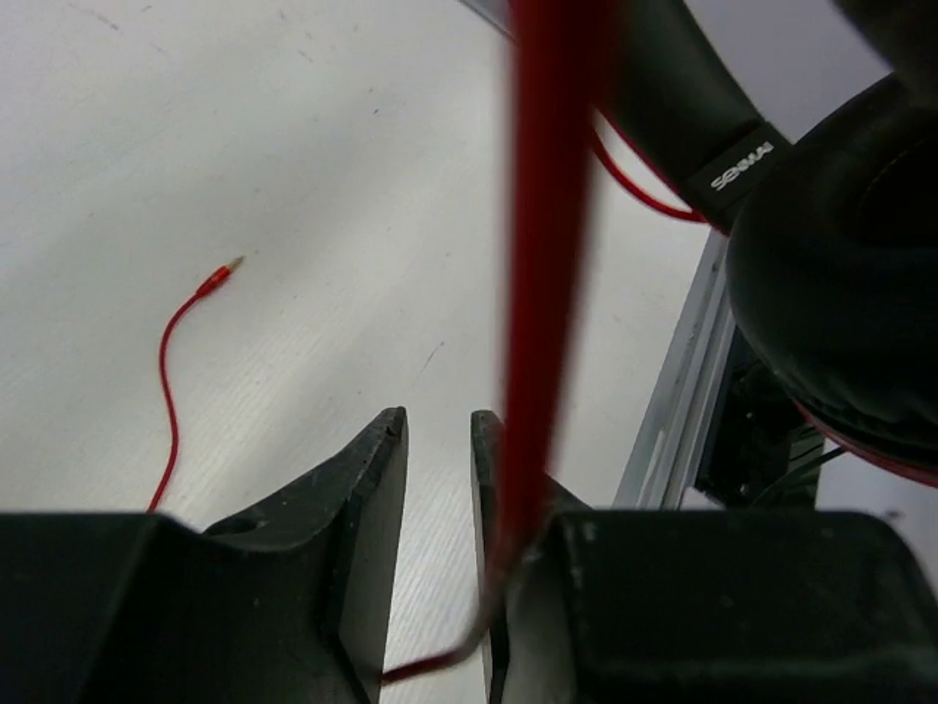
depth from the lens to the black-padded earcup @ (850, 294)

Approximately 7.1 centimeters.

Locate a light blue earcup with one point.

This photo doesn't show any light blue earcup.

